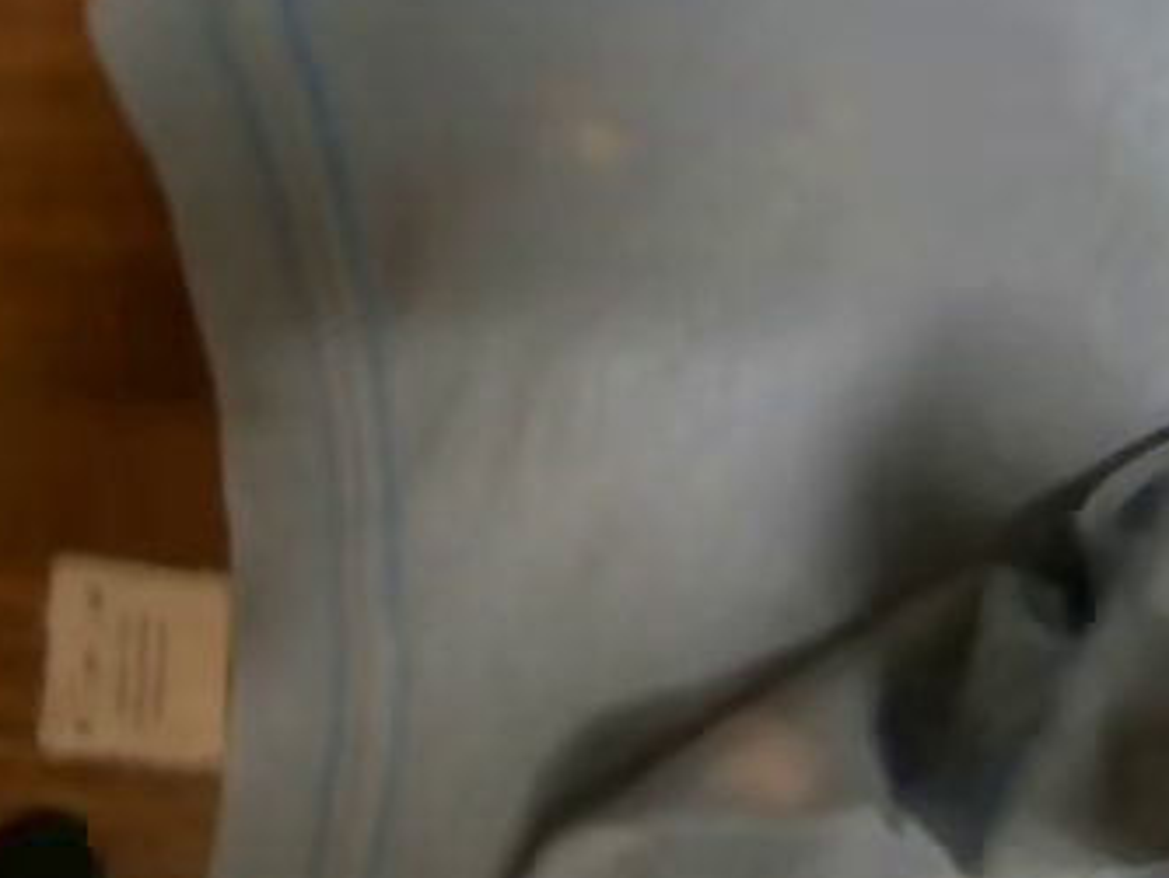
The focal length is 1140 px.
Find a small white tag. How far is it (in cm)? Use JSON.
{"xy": [138, 613], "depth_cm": 14.6}
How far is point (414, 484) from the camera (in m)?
0.146
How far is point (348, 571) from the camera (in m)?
0.148
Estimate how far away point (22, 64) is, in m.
0.132
